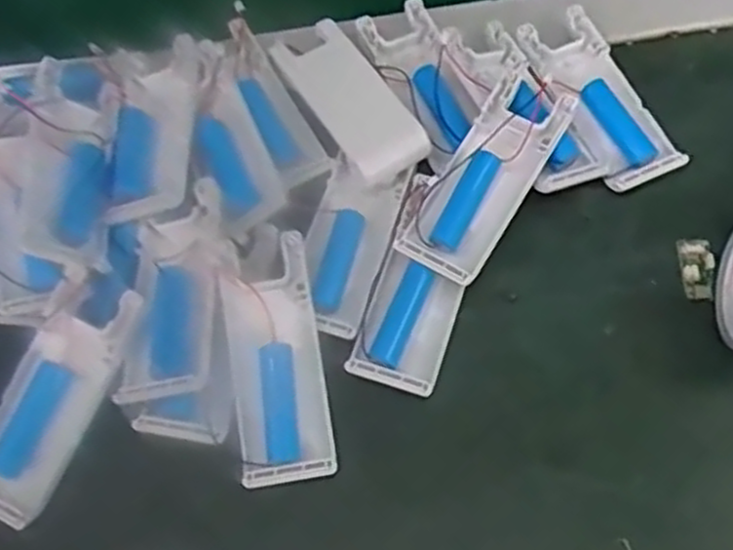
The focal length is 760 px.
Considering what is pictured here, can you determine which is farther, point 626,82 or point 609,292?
point 626,82

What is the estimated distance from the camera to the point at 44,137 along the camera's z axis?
36.6cm

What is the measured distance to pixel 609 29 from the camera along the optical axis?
41.1cm

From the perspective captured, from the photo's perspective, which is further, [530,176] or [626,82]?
[626,82]

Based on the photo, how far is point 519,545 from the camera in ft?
1.01

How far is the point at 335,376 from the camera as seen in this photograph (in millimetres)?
334

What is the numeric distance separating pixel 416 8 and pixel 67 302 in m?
0.23

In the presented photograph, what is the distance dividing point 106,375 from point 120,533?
68mm

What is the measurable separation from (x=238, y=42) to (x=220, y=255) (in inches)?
4.96

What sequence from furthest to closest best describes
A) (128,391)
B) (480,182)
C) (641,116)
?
(641,116) > (480,182) > (128,391)

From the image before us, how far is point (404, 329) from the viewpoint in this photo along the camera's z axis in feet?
1.11

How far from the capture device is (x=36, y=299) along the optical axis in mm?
339

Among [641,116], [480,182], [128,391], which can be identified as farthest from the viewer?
[641,116]

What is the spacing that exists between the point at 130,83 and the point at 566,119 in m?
0.21

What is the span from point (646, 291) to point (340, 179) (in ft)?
0.50

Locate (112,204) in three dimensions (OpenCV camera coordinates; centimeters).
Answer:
(-11.6, -3.2, 35.0)

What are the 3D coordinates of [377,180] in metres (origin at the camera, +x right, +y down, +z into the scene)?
(0.005, -0.045, 0.369)

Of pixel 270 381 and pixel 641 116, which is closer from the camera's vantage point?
pixel 270 381

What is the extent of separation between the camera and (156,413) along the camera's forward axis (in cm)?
32.0

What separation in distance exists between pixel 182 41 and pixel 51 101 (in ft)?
0.23

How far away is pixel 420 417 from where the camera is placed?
1.089 feet

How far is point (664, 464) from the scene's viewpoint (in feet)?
1.04

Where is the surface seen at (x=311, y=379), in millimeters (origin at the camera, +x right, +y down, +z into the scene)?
(-24, 45, 326)
